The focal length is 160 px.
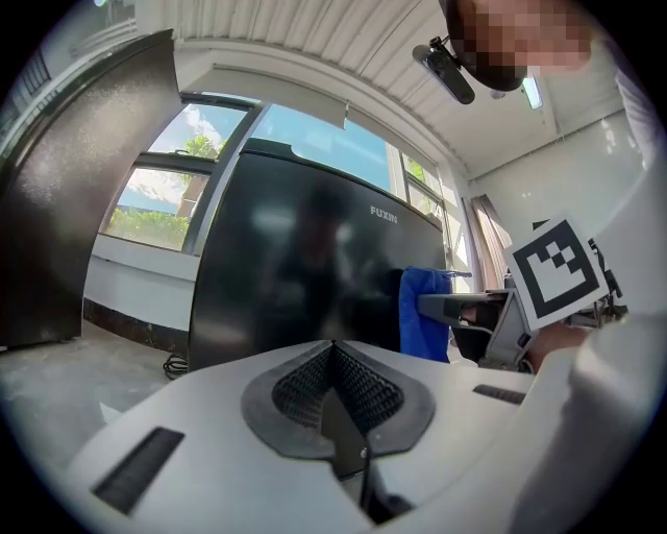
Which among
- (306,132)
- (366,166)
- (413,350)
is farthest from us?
(366,166)

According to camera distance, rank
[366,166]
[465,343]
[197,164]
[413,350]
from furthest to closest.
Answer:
1. [366,166]
2. [197,164]
3. [413,350]
4. [465,343]

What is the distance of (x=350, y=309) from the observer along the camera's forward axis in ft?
0.59

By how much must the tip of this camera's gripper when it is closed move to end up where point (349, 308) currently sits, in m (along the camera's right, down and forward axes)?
(0.013, -0.002, 0.069)

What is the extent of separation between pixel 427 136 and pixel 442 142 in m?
0.37

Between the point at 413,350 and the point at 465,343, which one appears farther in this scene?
the point at 413,350

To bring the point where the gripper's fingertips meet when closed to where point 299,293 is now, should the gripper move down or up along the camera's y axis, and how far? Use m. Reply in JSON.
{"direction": "up", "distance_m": 0.023}

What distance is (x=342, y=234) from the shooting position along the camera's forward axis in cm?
18.8

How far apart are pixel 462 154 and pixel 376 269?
369.4cm

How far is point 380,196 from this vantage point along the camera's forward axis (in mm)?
227

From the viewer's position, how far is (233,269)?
137 mm

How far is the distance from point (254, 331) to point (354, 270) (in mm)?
128

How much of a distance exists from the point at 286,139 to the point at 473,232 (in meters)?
2.51

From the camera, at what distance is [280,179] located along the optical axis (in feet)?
0.55

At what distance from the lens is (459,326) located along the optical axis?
12.9cm

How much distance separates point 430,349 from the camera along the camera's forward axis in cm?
17.2

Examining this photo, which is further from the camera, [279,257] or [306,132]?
[306,132]

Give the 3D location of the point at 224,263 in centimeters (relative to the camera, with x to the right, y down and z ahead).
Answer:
(-10.2, -0.1, 13.4)

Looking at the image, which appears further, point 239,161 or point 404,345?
point 404,345

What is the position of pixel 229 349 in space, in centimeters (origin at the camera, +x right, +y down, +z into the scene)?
(-9.6, 8.2, 12.3)

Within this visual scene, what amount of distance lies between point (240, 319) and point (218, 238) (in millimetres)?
82

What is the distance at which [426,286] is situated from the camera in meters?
0.18

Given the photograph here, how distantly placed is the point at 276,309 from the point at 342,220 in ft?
0.42

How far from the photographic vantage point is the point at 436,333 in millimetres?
174

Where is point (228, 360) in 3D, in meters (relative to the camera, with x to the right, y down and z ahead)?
(-0.098, 0.092, 0.120)

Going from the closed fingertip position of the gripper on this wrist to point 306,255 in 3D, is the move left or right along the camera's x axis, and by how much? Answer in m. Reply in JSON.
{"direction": "left", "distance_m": 0.034}

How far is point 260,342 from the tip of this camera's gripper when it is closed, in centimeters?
8.4
